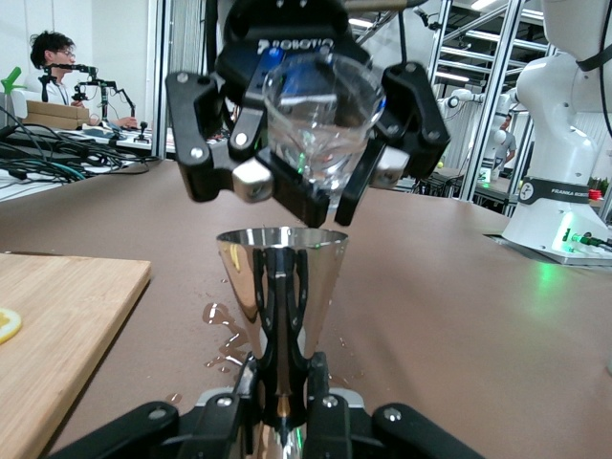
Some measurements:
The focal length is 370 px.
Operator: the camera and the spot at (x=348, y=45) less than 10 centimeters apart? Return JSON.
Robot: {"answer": false}
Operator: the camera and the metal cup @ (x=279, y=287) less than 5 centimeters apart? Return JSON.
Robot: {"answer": false}
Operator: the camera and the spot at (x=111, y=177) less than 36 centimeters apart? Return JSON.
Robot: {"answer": false}
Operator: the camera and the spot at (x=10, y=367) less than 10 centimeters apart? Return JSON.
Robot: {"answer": false}
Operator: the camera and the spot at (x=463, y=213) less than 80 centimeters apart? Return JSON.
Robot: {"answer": false}
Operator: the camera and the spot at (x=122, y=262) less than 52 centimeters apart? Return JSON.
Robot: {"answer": true}
